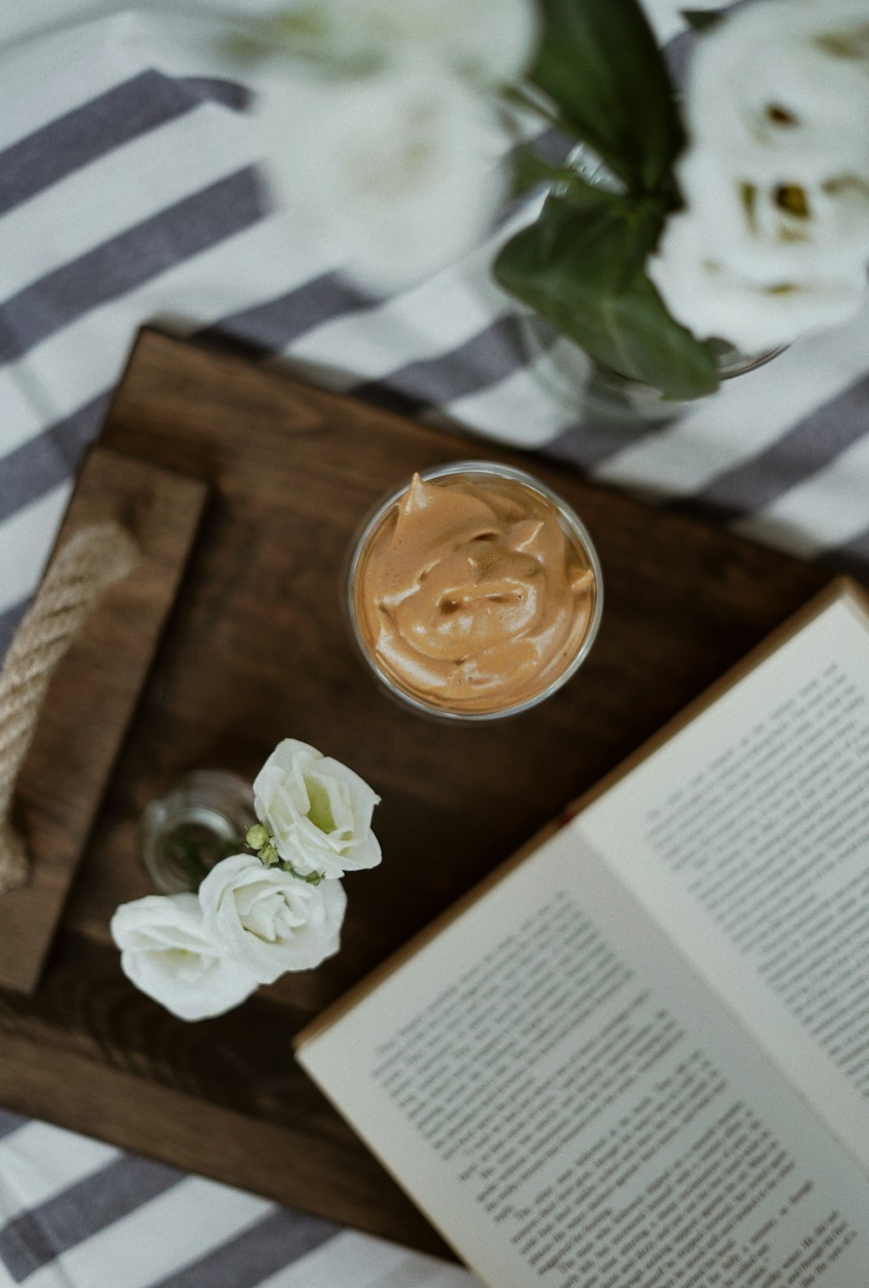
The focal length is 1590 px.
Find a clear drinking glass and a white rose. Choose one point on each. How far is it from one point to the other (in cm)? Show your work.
Clear drinking glass: pixel (573, 541), depth ≈ 52.9 cm
White rose: pixel (382, 165), depth ≈ 32.7 cm
Difference across the image ≈ 8.6 cm
Depth difference = 52.9 − 32.7 = 20.2 cm
Total distance = √(difference across the image² + depth difference²) = √(8.6² + 20.2²) = 22.0 cm
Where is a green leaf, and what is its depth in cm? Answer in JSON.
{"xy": [606, 288], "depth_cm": 40.5}
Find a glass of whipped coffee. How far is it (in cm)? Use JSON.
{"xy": [474, 593], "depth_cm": 48.8}
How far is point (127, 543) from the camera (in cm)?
53.6
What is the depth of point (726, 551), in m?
0.554
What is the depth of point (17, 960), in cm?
54.9
